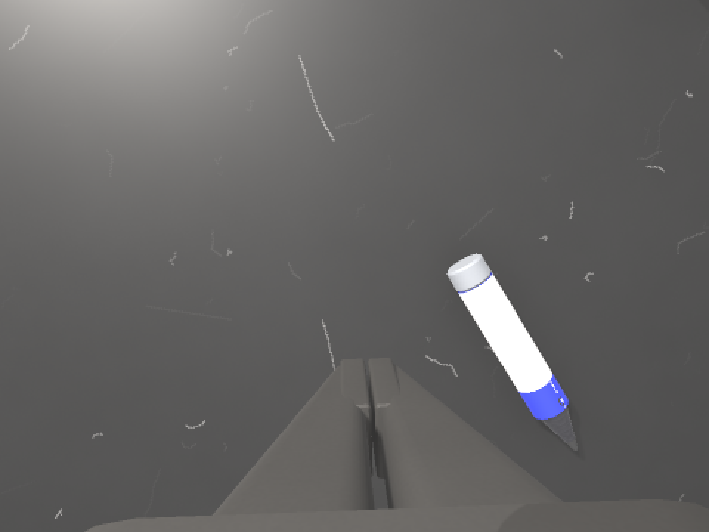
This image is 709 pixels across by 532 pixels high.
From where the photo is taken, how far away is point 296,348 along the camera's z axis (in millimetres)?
222

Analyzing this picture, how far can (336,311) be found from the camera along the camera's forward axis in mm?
220

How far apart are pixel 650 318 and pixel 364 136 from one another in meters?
0.145

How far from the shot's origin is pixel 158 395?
0.223 meters

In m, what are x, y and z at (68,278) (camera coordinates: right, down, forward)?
(-0.119, 0.005, 0.216)

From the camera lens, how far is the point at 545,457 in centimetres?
23.1

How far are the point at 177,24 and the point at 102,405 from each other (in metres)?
0.162

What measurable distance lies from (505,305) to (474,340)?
2.5 centimetres

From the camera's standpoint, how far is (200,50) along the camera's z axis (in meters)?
0.205

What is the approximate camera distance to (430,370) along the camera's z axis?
0.225 meters

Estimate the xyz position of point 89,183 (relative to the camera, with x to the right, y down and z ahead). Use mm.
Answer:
(-108, -33, 211)

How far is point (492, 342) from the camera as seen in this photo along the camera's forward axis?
0.693 ft

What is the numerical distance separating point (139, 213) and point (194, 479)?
118 mm

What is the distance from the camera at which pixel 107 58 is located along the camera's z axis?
20.5 centimetres
